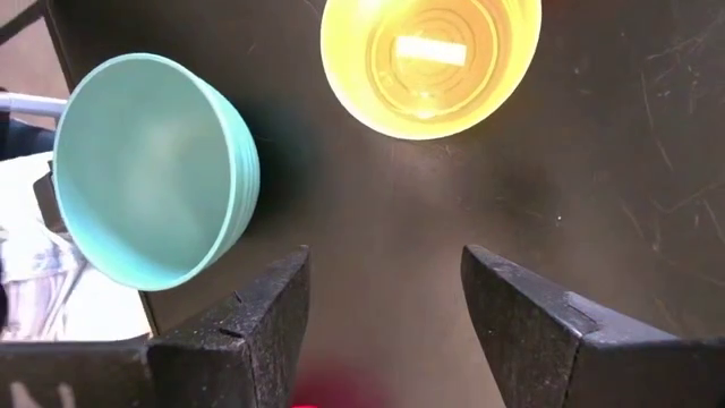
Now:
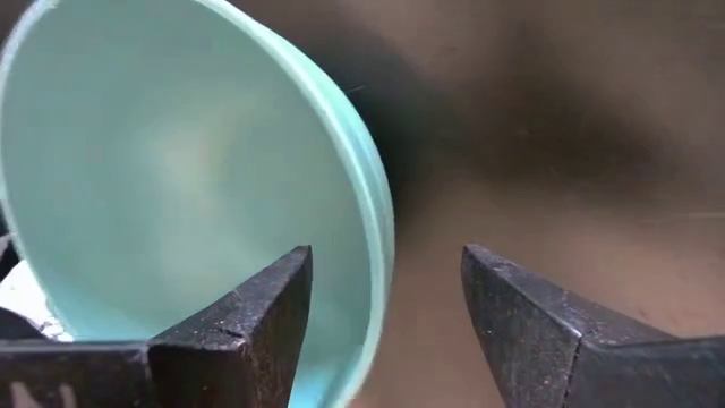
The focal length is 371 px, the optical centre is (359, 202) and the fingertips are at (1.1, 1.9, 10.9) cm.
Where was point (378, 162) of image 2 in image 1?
[255, 178]
